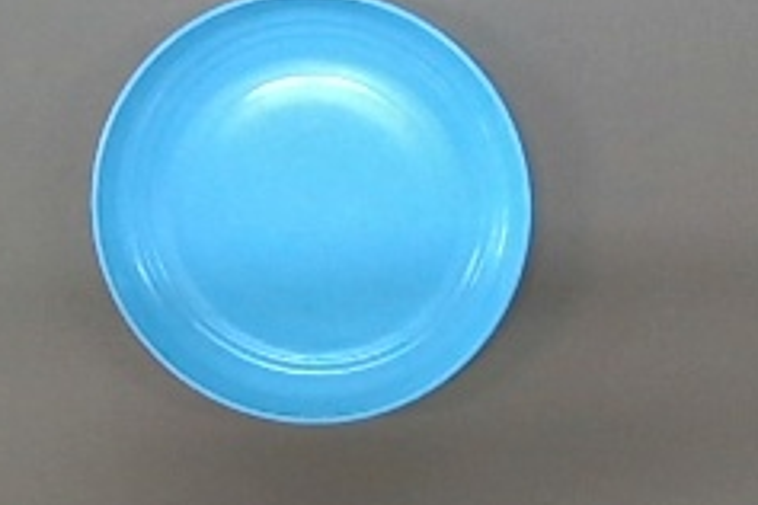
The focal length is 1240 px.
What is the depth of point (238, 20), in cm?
54.6
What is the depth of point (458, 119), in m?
0.558
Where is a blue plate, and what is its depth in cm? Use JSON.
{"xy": [308, 206], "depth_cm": 57.2}
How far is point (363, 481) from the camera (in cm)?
60.4
